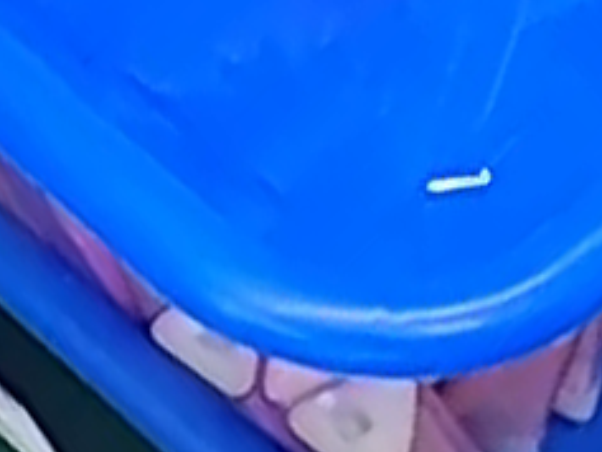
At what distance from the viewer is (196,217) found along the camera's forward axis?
0.200m

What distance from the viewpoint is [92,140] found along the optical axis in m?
0.205

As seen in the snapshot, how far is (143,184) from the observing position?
0.660 ft

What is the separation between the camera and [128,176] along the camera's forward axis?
7.94 inches
